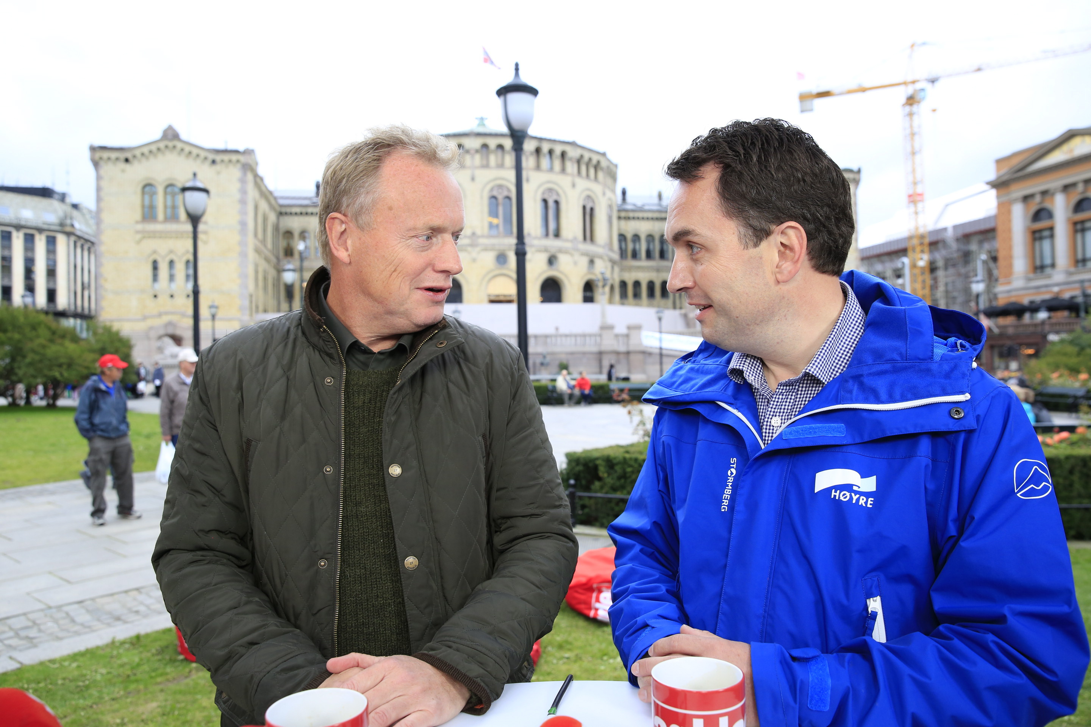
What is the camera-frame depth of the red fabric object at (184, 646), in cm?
427.0
